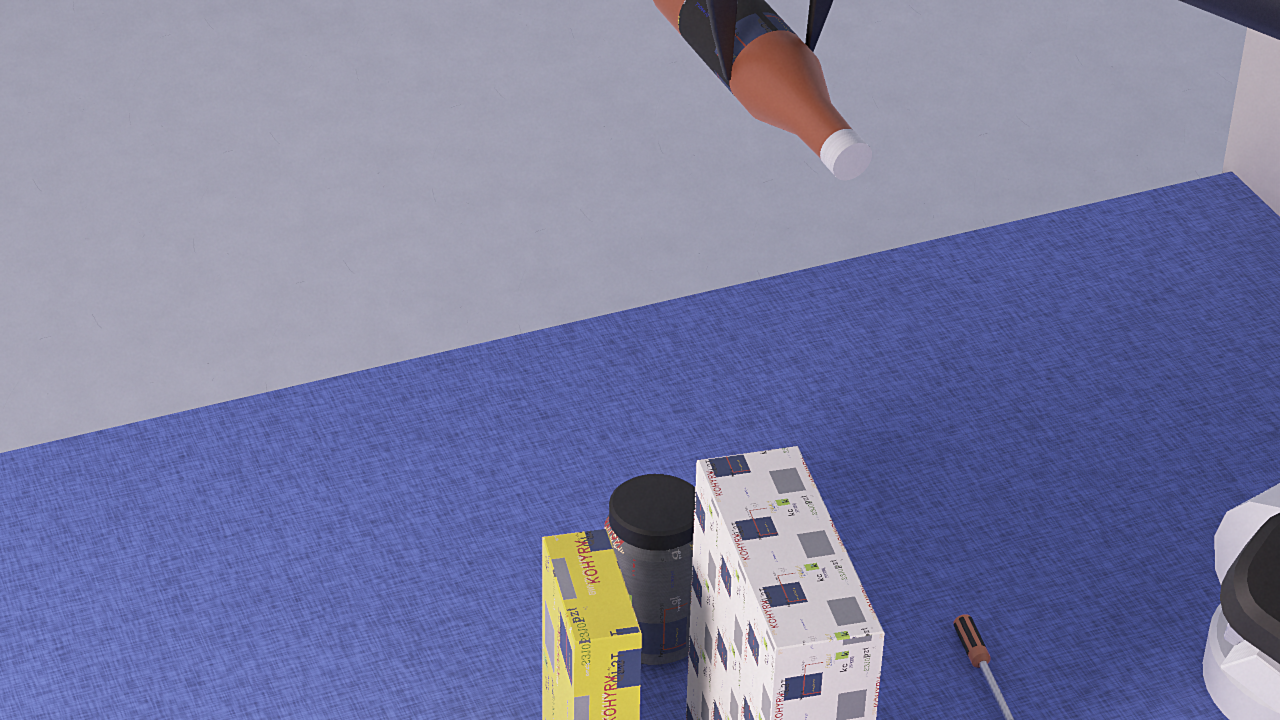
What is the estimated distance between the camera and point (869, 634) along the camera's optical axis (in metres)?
1.426

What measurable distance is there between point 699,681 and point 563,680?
0.098m

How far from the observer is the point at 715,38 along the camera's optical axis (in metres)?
1.892

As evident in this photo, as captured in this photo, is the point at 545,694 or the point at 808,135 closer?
the point at 545,694

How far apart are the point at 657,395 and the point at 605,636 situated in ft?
1.447

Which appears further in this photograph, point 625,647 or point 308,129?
point 308,129

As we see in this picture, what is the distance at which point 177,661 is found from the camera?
169.6cm

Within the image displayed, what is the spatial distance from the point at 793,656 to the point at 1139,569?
43.3cm

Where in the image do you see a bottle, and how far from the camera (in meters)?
[775, 79], 1.892 meters

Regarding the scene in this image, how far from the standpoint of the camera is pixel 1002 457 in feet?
6.133

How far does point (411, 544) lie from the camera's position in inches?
70.34

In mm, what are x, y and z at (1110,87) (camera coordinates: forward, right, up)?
(3873, 651, 377)

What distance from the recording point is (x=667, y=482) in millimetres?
1672

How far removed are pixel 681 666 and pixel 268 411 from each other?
1.208 ft

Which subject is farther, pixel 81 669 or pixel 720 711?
pixel 81 669

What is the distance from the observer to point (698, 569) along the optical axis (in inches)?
61.72

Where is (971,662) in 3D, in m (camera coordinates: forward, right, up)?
(1.702, 0.201, -0.184)

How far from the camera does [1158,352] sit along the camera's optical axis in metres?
1.967
